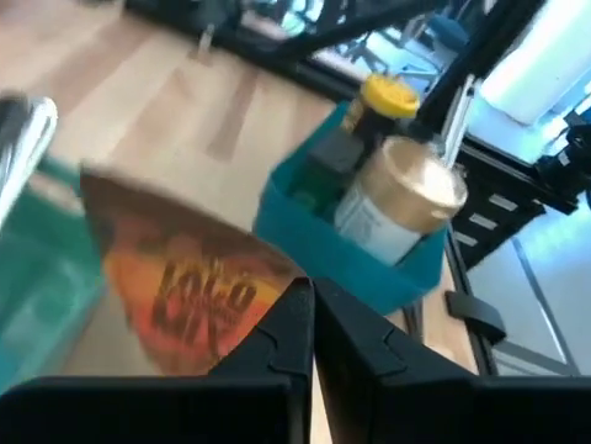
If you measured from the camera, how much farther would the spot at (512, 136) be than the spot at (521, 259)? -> 118 cm
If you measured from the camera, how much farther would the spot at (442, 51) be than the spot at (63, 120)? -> 299 cm
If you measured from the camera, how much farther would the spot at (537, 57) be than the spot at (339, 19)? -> 277 cm
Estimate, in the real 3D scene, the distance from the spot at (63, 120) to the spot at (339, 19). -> 34 cm
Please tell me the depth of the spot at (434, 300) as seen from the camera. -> 35 cm
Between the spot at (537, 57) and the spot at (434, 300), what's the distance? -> 369 cm
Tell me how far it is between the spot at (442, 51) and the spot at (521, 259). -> 192 cm
